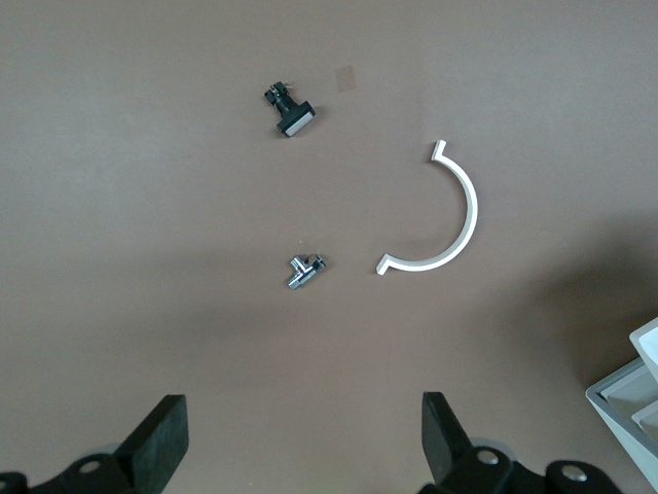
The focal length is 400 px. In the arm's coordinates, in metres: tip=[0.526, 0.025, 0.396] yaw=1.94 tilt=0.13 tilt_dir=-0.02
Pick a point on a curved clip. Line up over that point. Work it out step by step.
Curved clip: at (448, 254)
Where the gripper would land: (338, 235)
Error right in the picture ≈ 0.149 m
Error up in the picture ≈ -0.025 m
Picture right, in the arm's axes = (cos(yaw), sin(yaw)) = (cos(1.94), sin(1.94)) = (-0.361, 0.933)
Picture up, in the arm's axes = (-sin(yaw), cos(yaw)) = (-0.933, -0.361)
Move = error right × picture right + error up × picture up = 0.149 × (-0.361, 0.933) + (-0.025) × (-0.933, -0.361) = (-0.030, 0.148) m
Goal = tip + move = (0.526, 0.025) + (-0.030, 0.148) = (0.496, 0.173) m
Distance to move = √((-0.030)² + 0.148²) = 0.151 m
Lined up before the move (within 0.02 m)? 0.151 ≥ 0.02, so no
